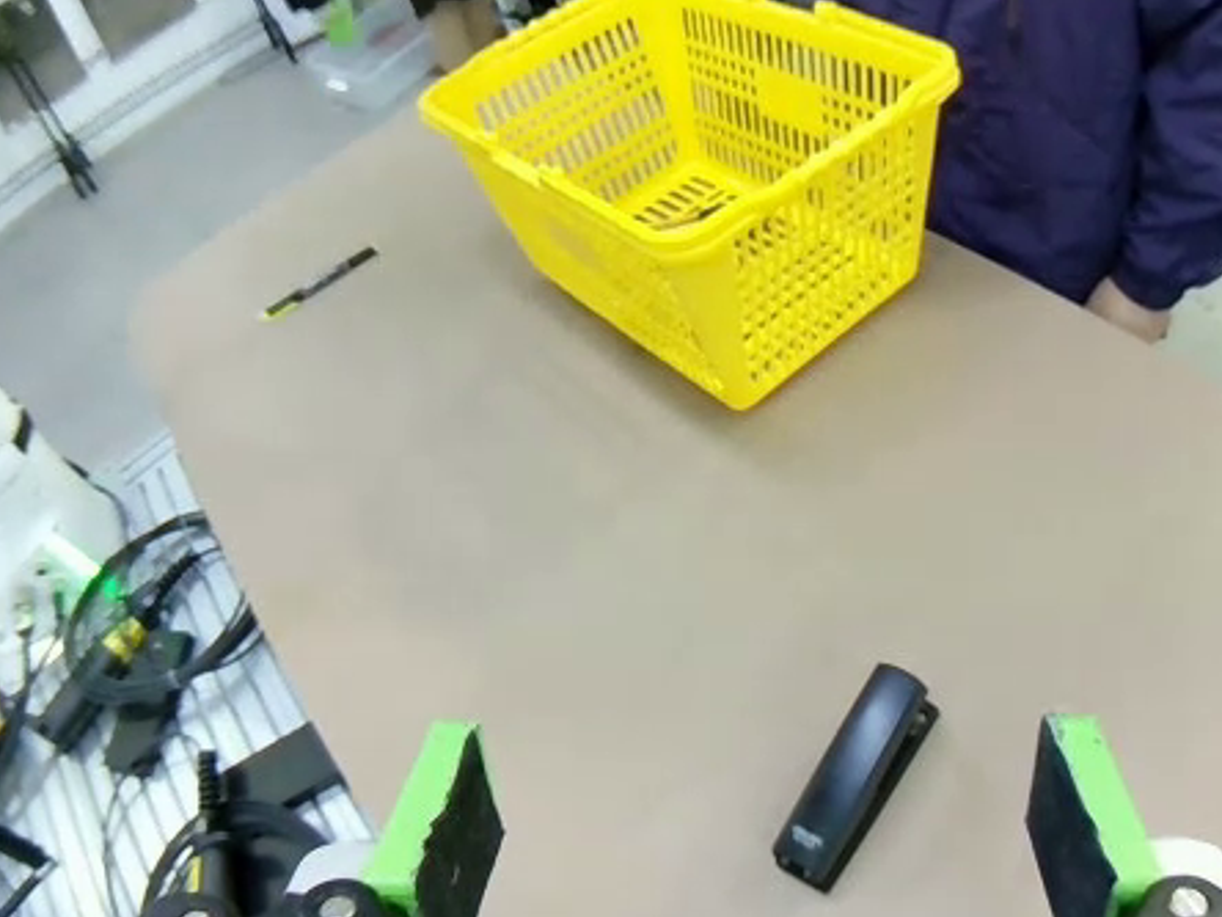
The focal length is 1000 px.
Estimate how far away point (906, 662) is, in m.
0.56
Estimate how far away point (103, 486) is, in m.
1.01
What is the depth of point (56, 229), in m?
3.28
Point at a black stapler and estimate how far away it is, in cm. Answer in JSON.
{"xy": [860, 772], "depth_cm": 47.0}
